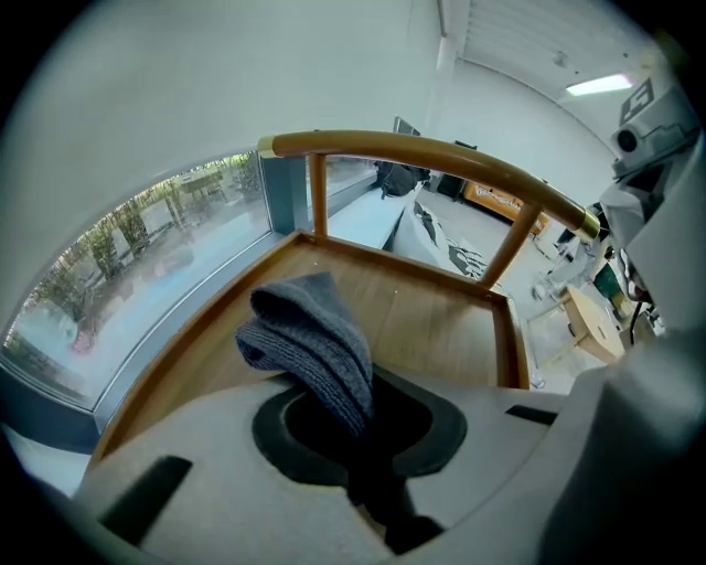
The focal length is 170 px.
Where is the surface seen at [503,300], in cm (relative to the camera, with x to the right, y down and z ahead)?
(17.5, 2.6, 15.4)

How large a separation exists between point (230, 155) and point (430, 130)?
298.0cm

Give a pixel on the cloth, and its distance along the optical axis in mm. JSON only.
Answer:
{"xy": [309, 342], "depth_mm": 77}

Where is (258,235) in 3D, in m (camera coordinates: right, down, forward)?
(-0.352, -0.162, 0.569)

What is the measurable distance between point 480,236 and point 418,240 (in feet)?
5.513

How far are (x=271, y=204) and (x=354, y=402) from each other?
0.618 m

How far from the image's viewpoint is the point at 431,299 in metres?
0.168

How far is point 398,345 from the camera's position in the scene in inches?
5.26

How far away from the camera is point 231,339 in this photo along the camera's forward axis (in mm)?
124

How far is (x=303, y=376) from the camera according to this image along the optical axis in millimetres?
72

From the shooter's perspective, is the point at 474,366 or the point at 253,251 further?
the point at 253,251

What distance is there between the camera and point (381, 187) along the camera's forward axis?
46.72 inches

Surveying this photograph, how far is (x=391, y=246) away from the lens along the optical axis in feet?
3.058

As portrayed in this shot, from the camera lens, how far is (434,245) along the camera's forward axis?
2.416 feet

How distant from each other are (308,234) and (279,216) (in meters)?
0.409

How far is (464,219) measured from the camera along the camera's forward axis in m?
2.041

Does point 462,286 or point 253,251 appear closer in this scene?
point 462,286

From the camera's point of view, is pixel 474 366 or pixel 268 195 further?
pixel 268 195
